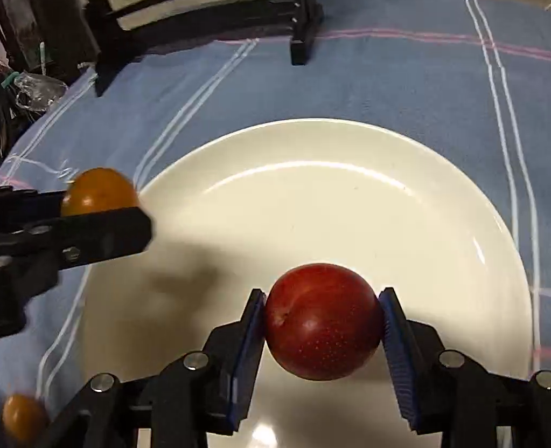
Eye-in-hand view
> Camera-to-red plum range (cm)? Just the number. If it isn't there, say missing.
9.9
